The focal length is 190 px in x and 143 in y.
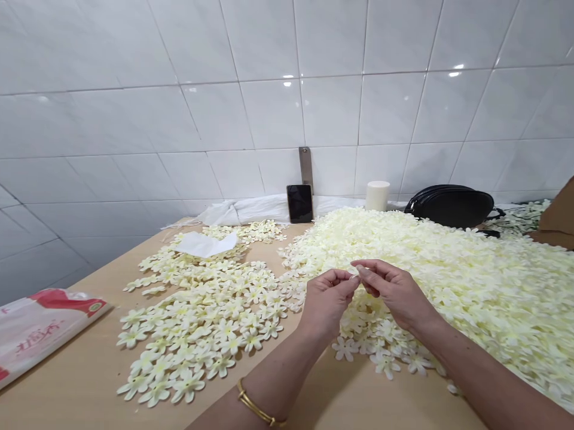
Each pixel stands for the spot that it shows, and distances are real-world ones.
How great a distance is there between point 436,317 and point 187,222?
713 mm

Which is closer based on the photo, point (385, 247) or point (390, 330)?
point (390, 330)

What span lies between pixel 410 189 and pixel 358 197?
172 millimetres

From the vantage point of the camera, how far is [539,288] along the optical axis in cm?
20.4

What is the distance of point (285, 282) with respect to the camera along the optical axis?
1.231 ft

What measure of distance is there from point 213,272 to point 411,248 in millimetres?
388

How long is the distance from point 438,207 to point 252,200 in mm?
550

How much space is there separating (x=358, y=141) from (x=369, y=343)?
23.09 inches

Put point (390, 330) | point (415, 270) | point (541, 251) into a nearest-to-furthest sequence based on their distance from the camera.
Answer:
point (390, 330) → point (415, 270) → point (541, 251)

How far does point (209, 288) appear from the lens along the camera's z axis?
0.370 metres

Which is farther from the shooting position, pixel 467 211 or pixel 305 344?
pixel 467 211

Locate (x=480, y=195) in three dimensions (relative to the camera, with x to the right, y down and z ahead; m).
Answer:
(0.513, -0.069, 0.421)

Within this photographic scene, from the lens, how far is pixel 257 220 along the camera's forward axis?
63.1 cm

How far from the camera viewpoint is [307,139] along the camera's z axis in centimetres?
53.3

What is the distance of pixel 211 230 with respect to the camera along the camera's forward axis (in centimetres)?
59.4

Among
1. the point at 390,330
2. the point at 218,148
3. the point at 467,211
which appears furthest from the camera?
the point at 218,148

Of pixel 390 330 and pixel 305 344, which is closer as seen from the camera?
pixel 305 344

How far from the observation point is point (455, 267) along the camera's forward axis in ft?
0.830

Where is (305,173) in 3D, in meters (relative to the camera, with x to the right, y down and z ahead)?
(0.061, -0.174, 0.593)

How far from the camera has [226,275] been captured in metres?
0.397

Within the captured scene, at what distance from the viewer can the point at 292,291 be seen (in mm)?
353

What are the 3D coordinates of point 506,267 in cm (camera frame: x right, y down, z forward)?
(34.6, 11.0, 24.2)

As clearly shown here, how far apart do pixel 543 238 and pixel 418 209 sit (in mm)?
286
